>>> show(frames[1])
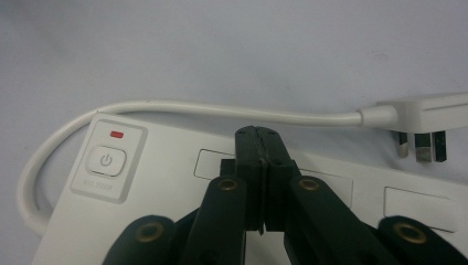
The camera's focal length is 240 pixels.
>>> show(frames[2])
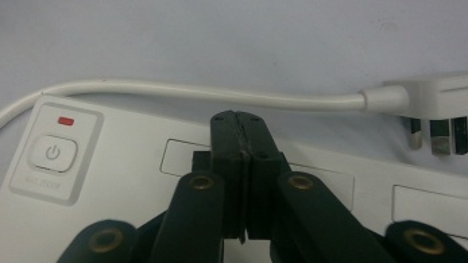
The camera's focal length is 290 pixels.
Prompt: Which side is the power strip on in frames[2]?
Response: left

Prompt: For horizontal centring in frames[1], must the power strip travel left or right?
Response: right

